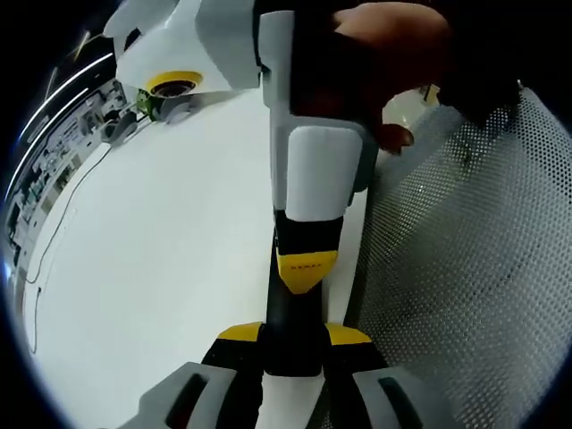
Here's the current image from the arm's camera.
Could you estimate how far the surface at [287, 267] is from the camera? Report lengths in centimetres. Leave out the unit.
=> 8.8
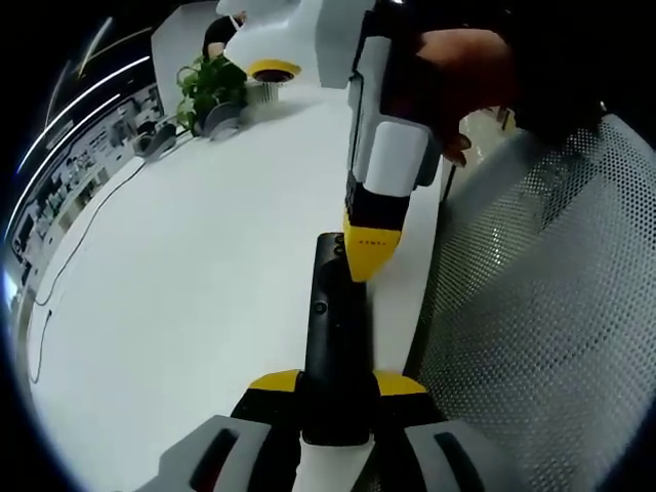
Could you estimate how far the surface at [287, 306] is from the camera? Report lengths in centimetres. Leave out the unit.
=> 15.3
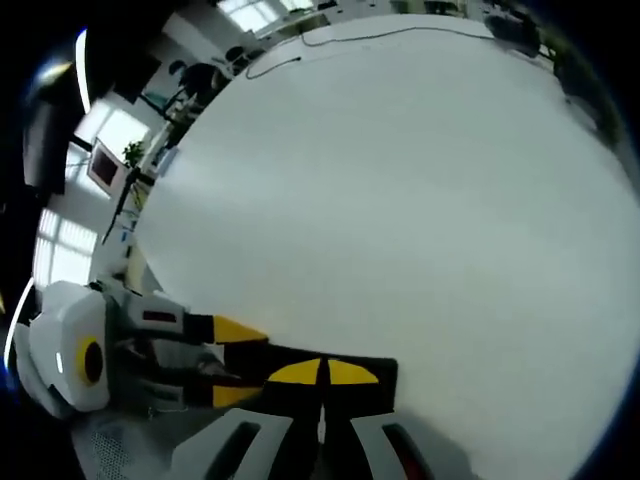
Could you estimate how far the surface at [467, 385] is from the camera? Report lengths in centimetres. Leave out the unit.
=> 9.4
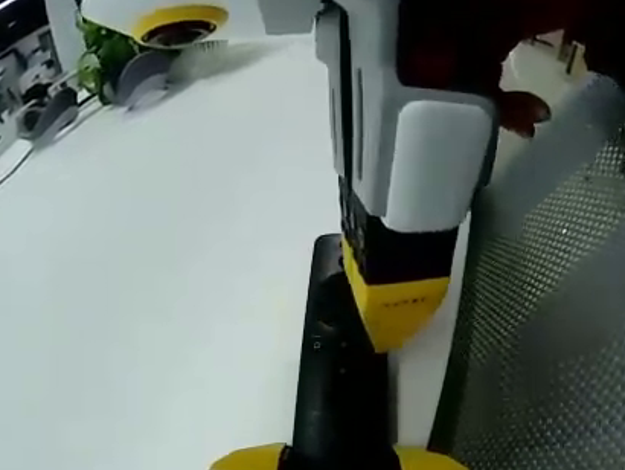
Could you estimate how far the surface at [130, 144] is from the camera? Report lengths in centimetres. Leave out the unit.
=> 34.0
